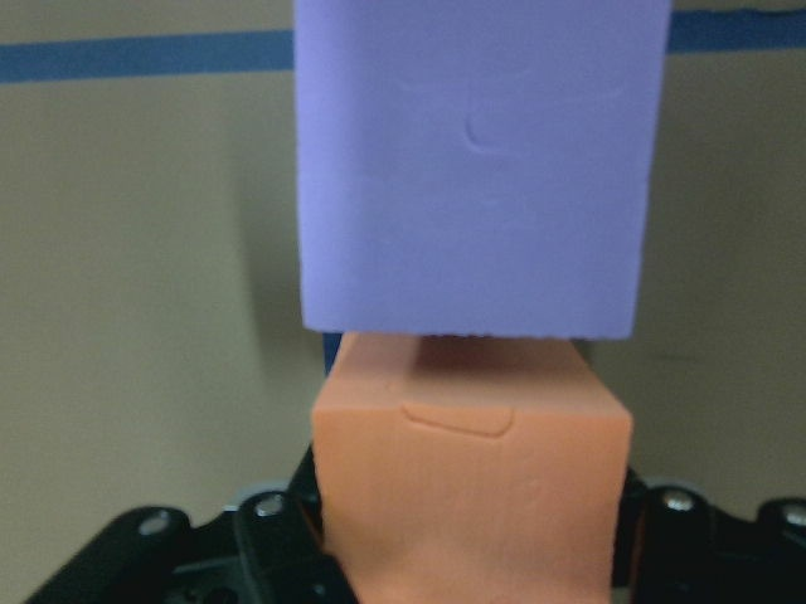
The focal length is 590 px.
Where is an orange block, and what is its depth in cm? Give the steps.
Position in the image: (474, 491)
Endpoints: (316, 468), (625, 468)
Apparent size = 625 - 316 = 309 px
Physical size: about 5.8 cm
Distance = focal length * physical size / apparent size = 590 * 5.8 / 309 = 11.1 cm
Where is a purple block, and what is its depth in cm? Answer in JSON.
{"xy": [474, 162], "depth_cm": 9.7}
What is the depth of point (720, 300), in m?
0.161
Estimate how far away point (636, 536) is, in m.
0.100
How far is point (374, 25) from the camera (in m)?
0.094
